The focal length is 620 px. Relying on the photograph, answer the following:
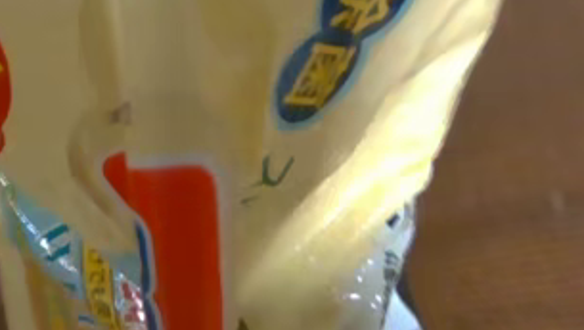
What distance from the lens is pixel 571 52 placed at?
0.671 feet

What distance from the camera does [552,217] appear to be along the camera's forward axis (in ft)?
0.64

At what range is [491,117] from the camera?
0.21 m

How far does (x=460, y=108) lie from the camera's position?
0.21m

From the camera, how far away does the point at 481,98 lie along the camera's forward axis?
210 millimetres

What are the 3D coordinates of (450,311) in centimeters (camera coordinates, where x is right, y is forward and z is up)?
(4.6, 19.8, -4.3)

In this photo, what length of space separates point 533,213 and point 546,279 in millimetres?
19

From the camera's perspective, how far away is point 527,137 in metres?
0.20

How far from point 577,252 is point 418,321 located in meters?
0.05

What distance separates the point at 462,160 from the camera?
208mm

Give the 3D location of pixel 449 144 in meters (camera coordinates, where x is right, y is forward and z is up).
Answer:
(0.049, 0.210, 0.007)

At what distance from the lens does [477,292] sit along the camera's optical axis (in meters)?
0.20

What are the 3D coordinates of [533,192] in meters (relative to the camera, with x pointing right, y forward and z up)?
(0.071, 0.199, -0.008)

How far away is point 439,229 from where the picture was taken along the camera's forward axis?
0.672ft
